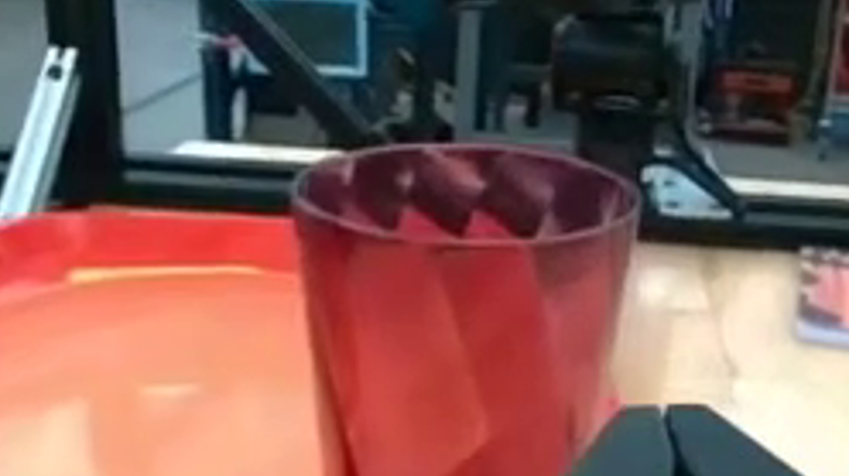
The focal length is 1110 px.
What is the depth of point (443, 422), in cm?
25.7
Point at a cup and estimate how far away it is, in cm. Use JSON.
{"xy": [463, 357], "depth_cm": 25.2}
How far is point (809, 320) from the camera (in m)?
0.61
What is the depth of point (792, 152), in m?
4.03
